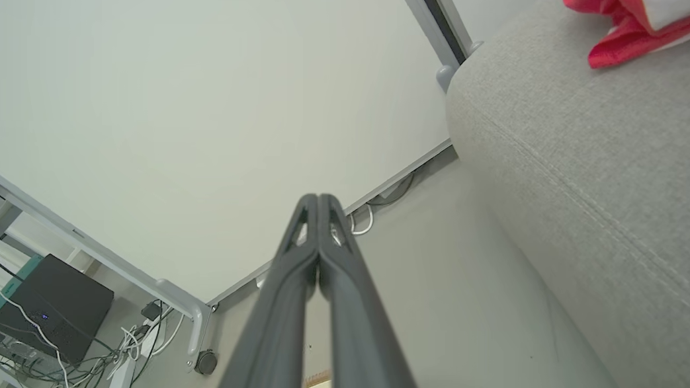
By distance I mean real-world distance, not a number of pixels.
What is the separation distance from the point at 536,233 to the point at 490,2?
577 millimetres

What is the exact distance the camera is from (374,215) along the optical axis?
3.053 feet

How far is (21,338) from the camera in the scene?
51.41 inches

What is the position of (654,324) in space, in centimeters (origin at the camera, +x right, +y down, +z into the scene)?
(17.1, 7.2, 18.4)

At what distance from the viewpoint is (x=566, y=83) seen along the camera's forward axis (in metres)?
0.284

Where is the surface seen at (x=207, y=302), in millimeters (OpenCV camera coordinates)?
(-446, 351, 1017)

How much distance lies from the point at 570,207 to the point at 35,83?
0.923m

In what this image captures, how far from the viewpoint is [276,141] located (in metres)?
0.757

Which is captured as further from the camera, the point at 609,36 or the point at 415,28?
the point at 415,28

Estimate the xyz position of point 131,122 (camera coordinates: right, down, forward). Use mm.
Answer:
(-479, -160, 682)

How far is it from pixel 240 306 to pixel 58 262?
1.602m

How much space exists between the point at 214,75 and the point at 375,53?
0.344 m

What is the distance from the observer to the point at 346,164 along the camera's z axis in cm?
81.8

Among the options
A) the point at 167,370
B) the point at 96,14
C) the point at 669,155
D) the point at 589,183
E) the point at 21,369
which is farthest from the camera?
the point at 21,369

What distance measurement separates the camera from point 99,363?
140.3 centimetres

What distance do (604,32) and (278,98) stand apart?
567 millimetres

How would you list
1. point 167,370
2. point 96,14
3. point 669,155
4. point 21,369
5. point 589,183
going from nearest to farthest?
1. point 669,155
2. point 589,183
3. point 96,14
4. point 167,370
5. point 21,369

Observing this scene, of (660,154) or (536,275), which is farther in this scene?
(536,275)

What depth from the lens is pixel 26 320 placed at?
4.418 ft

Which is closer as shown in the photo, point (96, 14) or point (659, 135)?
point (659, 135)

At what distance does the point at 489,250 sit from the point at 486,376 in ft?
0.752

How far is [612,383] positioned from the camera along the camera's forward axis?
419mm

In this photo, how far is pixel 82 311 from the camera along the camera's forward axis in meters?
1.768
